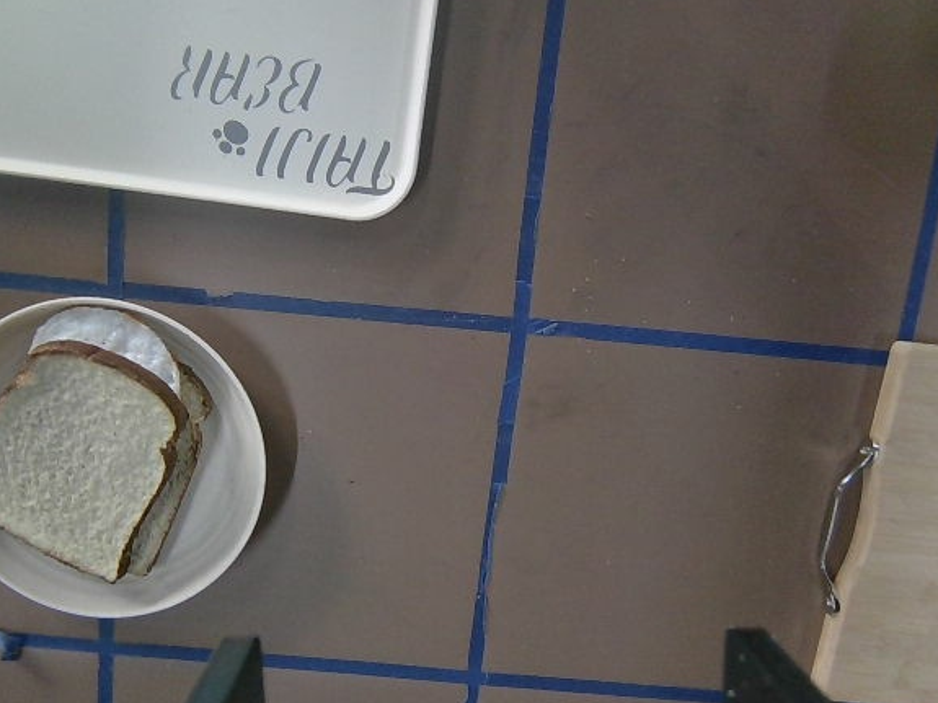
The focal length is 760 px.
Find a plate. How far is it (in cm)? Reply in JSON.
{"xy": [234, 473], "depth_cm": 46.7}
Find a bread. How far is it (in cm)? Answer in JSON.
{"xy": [70, 449], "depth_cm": 43.1}
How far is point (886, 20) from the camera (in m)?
0.42
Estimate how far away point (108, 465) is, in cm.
43.3
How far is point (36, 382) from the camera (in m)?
0.42
